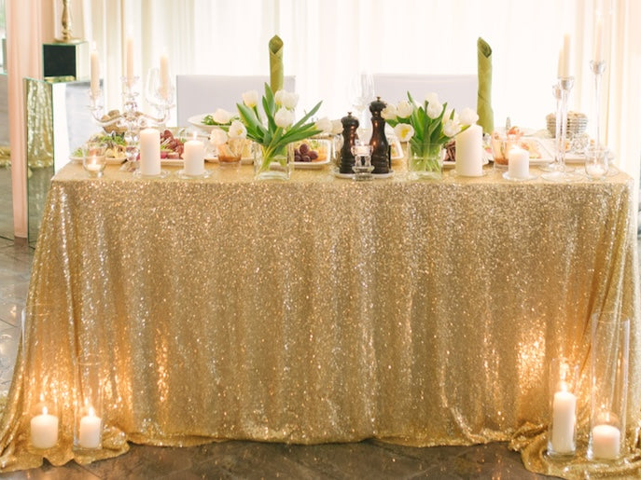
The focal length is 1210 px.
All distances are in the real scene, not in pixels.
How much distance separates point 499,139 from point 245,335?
0.81 meters

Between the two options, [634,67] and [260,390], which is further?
[634,67]

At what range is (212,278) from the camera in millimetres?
2846

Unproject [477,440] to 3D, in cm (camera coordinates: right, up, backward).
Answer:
(38, -49, -294)

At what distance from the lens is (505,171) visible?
294 centimetres

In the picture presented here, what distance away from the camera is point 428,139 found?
2.87 meters

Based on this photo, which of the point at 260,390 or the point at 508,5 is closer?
the point at 260,390

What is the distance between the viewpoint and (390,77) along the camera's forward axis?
4.17 meters

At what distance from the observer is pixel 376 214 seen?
2.80 meters

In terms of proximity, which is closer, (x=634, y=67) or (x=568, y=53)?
(x=568, y=53)

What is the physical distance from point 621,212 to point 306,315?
0.77m

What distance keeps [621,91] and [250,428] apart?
2.89 metres

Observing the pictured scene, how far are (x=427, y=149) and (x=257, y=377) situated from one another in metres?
0.68

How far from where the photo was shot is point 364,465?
9.35 ft

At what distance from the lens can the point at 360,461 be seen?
2.87 metres

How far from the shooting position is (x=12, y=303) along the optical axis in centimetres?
427

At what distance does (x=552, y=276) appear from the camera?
9.23 feet

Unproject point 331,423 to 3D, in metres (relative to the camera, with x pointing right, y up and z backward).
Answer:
(0.03, -0.45, -2.94)

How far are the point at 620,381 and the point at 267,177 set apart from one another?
953 mm

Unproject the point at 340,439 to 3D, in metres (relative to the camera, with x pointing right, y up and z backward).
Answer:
(0.05, -0.49, -2.96)

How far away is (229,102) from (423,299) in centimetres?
149
